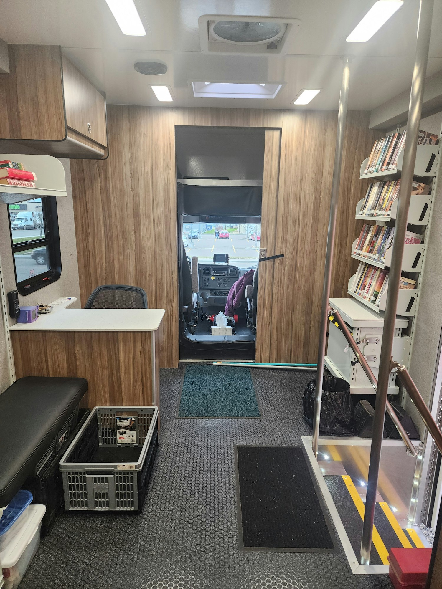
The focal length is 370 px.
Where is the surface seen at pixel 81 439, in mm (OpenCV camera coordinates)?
(-819, 852, 2152)

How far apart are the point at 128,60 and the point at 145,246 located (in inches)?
66.8

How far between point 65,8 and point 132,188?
1.90 m

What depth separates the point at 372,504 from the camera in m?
1.57

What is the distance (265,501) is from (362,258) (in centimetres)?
213

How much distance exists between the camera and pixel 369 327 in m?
2.88

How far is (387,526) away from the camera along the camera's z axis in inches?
81.7

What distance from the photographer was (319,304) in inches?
149

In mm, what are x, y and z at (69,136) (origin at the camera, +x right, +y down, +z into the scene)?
(-952, -996, 2301)

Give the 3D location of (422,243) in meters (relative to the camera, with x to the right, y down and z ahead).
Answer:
(1.47, -0.37, 2.66)

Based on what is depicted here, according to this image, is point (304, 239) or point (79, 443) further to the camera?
point (304, 239)

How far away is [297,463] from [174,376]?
1600mm

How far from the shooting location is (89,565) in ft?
5.56

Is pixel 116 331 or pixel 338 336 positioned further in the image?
pixel 338 336

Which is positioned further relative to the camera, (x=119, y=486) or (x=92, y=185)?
(x=92, y=185)

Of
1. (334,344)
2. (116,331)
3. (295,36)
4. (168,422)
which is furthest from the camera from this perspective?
(334,344)

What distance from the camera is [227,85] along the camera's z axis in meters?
2.83

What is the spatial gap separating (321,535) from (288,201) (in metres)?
2.75

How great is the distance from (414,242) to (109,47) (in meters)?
2.35

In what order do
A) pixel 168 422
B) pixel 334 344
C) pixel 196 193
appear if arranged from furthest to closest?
pixel 196 193 > pixel 334 344 > pixel 168 422

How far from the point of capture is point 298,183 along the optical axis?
3.55m

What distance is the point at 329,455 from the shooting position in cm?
255

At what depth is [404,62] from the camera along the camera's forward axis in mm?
2174
